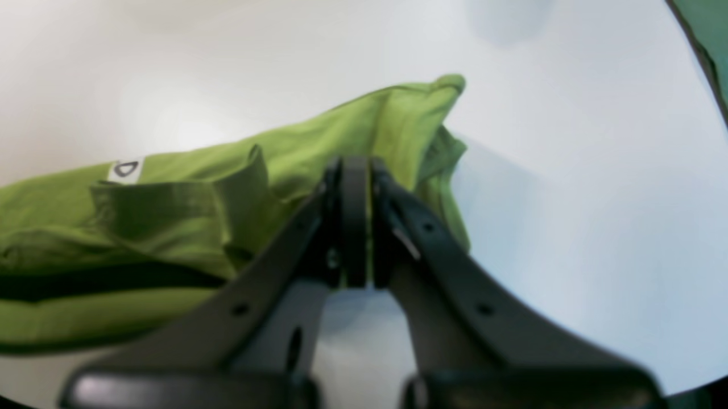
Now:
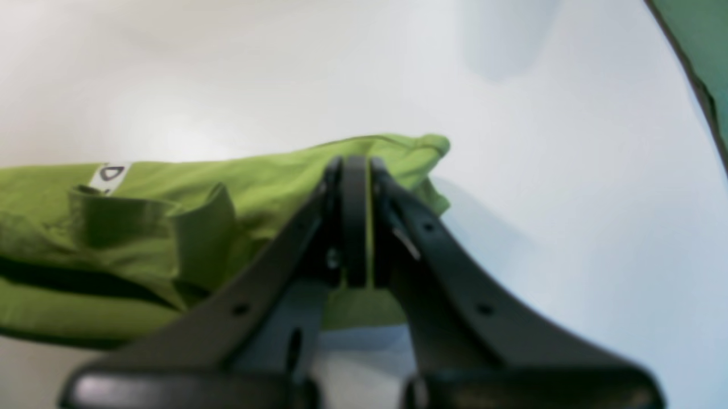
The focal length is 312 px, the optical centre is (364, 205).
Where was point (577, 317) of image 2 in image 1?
[582, 271]
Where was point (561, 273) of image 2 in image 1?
[566, 230]
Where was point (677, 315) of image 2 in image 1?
[680, 267]
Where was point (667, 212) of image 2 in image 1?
[669, 170]
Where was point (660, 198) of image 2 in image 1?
[662, 157]
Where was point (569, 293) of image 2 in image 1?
[574, 249]
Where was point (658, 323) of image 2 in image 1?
[662, 275]
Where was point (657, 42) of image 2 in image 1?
[658, 9]
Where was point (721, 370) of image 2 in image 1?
[724, 318]
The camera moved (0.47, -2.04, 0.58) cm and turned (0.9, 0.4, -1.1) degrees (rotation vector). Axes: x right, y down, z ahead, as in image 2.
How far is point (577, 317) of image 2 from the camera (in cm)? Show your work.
Match in image 1: (582, 271)
Lens distortion: small
Without the rotation = (582, 271) rotated by (-0.9, -0.4, 1.1) degrees = (578, 280)
Parallax in y = 280 - 317 = -37 px
Pixels from centre = 280 - 205 = 75 px
Depth = (focal length × move down - pixels from centre × move ahead) / parallax = (312 × (-2.04) - 75 × 0.58) / (-37) = (-636.48 - 43.5) / (-37) = -679.98 / (-37) = 18.4 cm
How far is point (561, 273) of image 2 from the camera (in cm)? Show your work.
Match in image 1: (566, 230)
Lens distortion: small
Without the rotation = (566, 230) rotated by (-0.9, -0.4, 1.1) degrees = (563, 239)
Parallax in y = 239 - 273 = -34 px
Pixels from centre = 239 - 205 = 34 px
Depth = (focal length × move down - pixels from centre × move ahead) / parallax = (312 × (-2.04) - 34 × 0.58) / (-34) = (-636.48 - 19.72) / (-34) = -656.2 / (-34) = 19.3 cm
